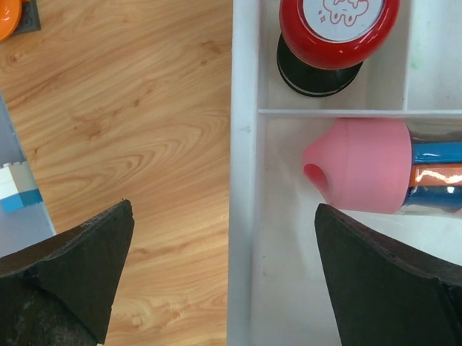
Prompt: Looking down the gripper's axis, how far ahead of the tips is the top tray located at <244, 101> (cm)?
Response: 1.1 cm.

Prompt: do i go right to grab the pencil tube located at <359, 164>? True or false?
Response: true

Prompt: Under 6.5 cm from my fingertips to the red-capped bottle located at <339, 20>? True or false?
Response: false

